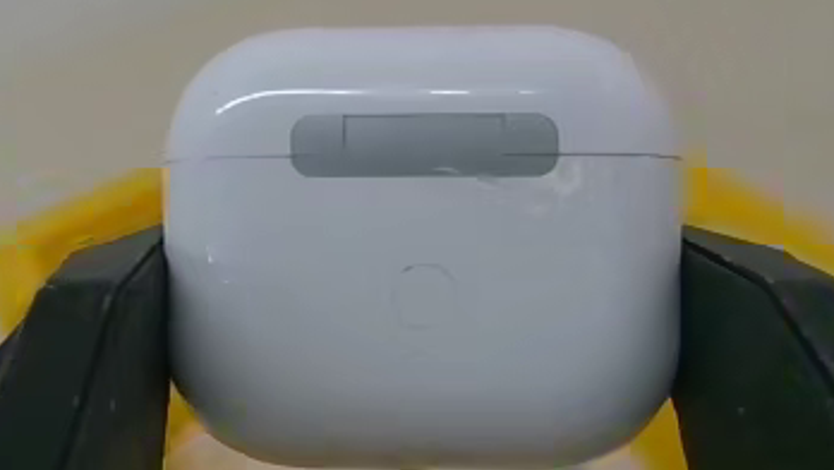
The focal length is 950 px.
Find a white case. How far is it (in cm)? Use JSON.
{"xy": [422, 224], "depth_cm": 8.6}
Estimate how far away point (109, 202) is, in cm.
20.5
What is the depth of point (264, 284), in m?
0.087
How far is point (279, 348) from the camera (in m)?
0.087
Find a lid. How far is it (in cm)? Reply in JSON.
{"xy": [506, 99], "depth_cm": 8.6}
